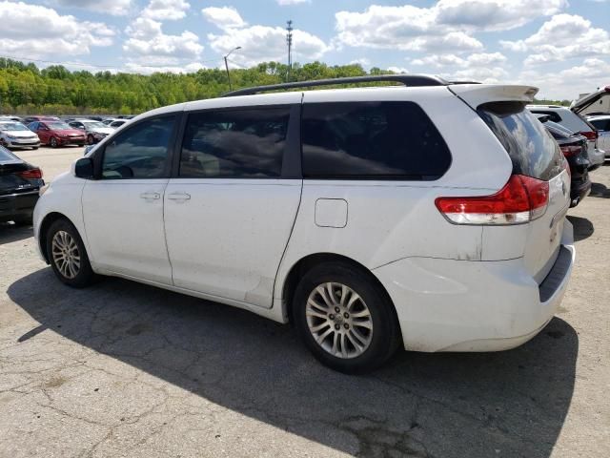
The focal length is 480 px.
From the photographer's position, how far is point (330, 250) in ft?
9.68

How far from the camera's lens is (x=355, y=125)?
9.82 ft

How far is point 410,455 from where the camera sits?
2.41 meters

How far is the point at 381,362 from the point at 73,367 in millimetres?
2102

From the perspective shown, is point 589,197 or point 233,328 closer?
point 233,328

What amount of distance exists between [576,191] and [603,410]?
4.71 metres

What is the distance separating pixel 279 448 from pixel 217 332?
4.97 feet

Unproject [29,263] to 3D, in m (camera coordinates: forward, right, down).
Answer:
(5.80, -3.31, 0.42)

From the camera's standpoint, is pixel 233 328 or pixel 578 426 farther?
pixel 233 328

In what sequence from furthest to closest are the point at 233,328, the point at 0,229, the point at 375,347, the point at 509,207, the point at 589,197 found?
the point at 589,197 → the point at 0,229 → the point at 233,328 → the point at 375,347 → the point at 509,207

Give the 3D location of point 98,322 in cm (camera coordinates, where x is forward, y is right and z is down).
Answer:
(407, -174, 79)

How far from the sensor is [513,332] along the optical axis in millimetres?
2615

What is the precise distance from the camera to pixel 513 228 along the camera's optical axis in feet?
8.32

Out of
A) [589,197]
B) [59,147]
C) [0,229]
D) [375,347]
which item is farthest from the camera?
[59,147]

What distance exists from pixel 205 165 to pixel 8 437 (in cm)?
209

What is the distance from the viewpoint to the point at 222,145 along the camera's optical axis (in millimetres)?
3568

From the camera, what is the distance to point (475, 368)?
320cm

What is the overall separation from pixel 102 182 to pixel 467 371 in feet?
11.1

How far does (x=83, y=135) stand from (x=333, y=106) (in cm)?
2970

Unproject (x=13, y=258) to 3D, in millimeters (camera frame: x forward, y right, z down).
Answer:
(6082, -3666, 366)

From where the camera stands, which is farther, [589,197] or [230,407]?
[589,197]

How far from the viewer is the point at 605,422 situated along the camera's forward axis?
2602 millimetres

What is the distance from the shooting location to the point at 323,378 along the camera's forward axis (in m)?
3.14
